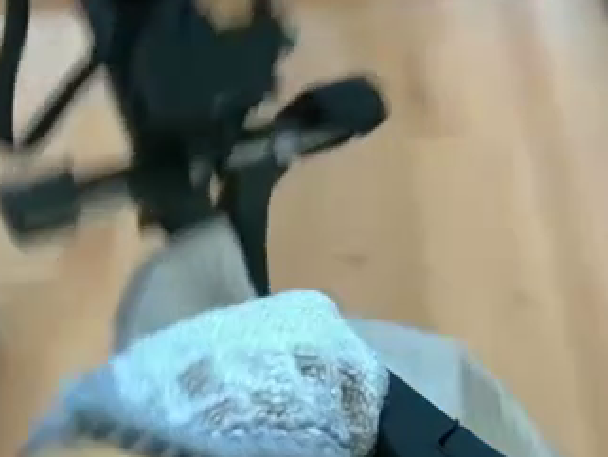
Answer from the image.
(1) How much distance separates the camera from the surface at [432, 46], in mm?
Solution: 547mm or so.
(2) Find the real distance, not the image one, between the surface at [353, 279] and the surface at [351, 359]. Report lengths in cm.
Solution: Somewhere around 37.0cm.
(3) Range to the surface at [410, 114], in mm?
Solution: The depth is 518mm.
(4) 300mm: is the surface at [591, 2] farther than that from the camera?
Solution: yes
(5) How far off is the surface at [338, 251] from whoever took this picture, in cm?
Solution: Looks like 46.6cm.
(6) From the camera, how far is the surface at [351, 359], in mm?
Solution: 88mm from the camera.
